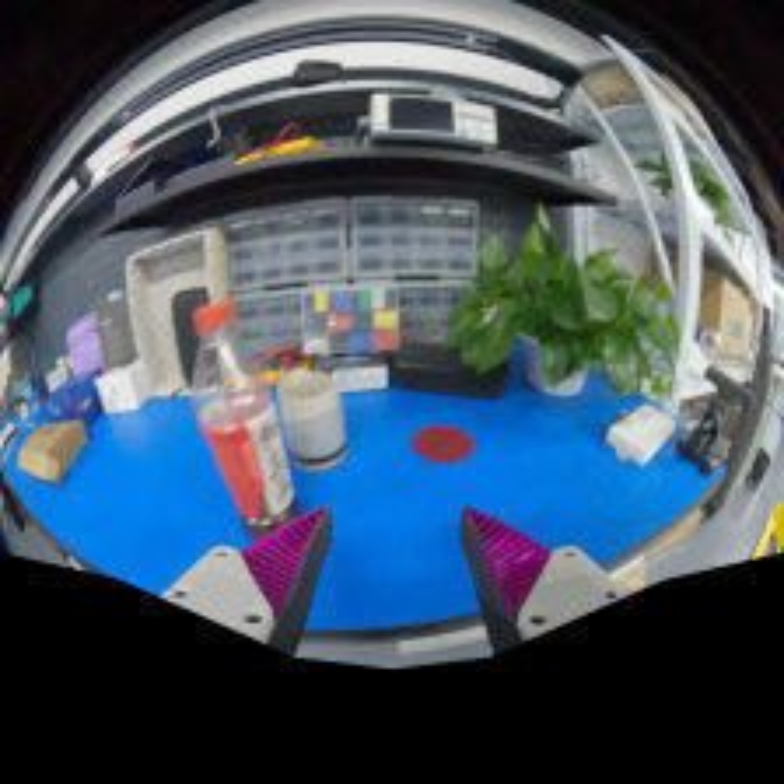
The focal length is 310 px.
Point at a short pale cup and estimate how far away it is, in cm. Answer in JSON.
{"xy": [316, 421], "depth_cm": 35.0}
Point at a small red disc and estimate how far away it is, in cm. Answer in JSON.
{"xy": [442, 442], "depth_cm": 42.6}
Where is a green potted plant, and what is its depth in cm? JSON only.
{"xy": [572, 309], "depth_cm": 37.4}
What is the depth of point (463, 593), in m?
0.21
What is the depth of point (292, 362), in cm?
62.1
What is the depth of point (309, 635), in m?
0.18
